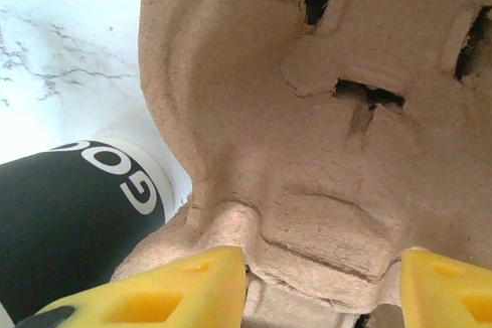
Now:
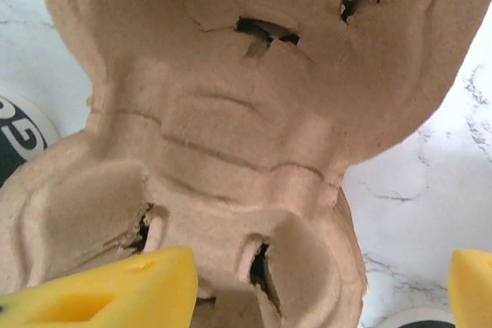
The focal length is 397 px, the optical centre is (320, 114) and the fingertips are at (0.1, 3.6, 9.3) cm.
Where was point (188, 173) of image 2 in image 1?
[290, 275]
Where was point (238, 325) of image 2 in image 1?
out of view
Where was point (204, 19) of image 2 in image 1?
[301, 83]
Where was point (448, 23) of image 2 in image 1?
out of view
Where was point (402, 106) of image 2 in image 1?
out of view
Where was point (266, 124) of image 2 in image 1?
[376, 228]
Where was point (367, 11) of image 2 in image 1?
[491, 77]
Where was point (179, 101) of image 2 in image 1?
[280, 199]
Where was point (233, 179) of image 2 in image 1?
[339, 285]
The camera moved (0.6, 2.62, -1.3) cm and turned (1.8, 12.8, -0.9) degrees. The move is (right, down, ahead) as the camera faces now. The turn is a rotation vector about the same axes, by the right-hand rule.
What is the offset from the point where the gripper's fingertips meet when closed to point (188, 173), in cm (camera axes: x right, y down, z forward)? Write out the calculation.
Same point in image 1: (290, 275)
Lens distortion: small
Corrected for the turn = (290, 275) rotated by (-1.8, -12.8, 0.9) degrees = (194, 296)
Shift in y = 296 − 173 = 123 px
Pixels from centre = 296 − 114 = 182 px
Depth = (focal length × move down − pixels from centre × move ahead) / shift = (397 × 2.62 − 182 × (-1.3)) / 123 = (1040.14 − (-236.6)) / 123 = 1276.74 / 123 = 10.4 cm
Right of the camera = (x − centre x) × depth / focal length = (188 − 320) × 10.4 / 397 = -3.5 cm
Down from the camera = (y − centre y) × depth / focal length = (173 − 114) × 10.4 / 397 = 1.5 cm
Offset = (right, down, depth) − fingertips = (-3.5, 1.5, 10.4) − (0.1, 3.6, 9.3) = (-3.6, -2.1, 1.1) cm
Is that point where the fingertips would close? no
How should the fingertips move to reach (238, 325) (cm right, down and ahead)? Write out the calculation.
Same point in image 1: out of view, so can't triangulate
Depth ≈ 13.7 cm
Right of the camera = (x − centre x) × depth / focal length = (238 − 320) × 13.7 / 397 = -2.8 cm
Down from the camera = (y − centre y) × depth / focal length = (325 − 114) × 13.7 / 397 = 7.3 cm
Offset = (right, down, depth) − fingertips = (-2.8, 7.3, 13.7) − (0.1, 3.6, 9.3) = (-2.9, 3.7, 4.4) cm
Is that point where the fingertips would close? no
